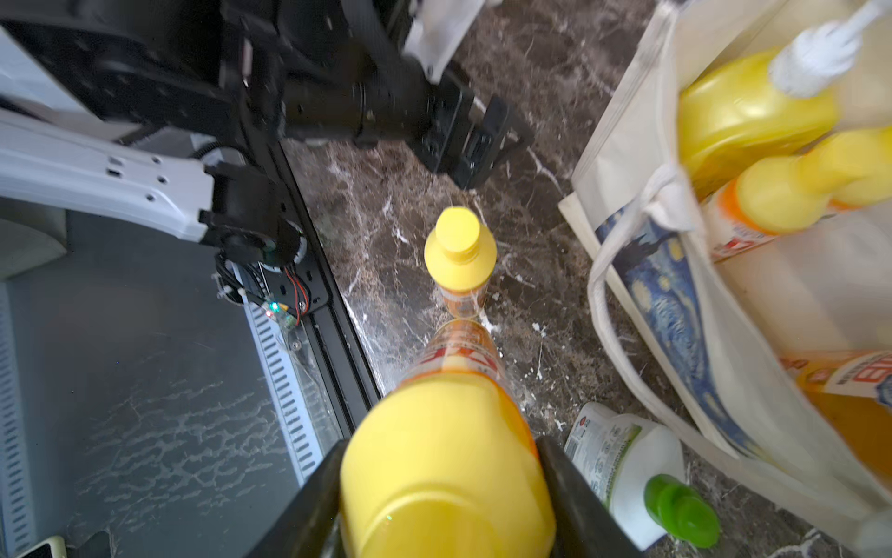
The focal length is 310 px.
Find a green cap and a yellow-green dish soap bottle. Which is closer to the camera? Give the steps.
Green cap: pixel (676, 506), depth ≈ 19.0 cm
Yellow-green dish soap bottle: pixel (760, 107), depth ≈ 21.8 cm
Compare the depths: 19.0 < 21.8
Closer to the camera: green cap
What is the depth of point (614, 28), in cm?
50.1
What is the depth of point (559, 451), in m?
0.085
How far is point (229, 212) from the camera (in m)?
0.315
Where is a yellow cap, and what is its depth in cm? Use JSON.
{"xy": [460, 249], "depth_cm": 18.9}
